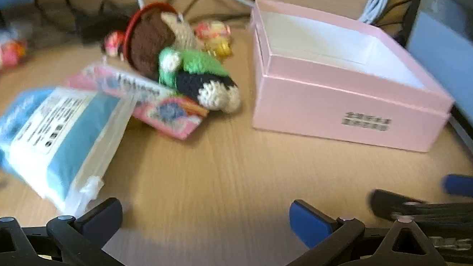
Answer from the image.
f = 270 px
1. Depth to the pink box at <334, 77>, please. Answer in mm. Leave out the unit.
180
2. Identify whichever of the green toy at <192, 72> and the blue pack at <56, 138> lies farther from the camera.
green toy
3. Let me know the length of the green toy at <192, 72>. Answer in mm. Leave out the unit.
74
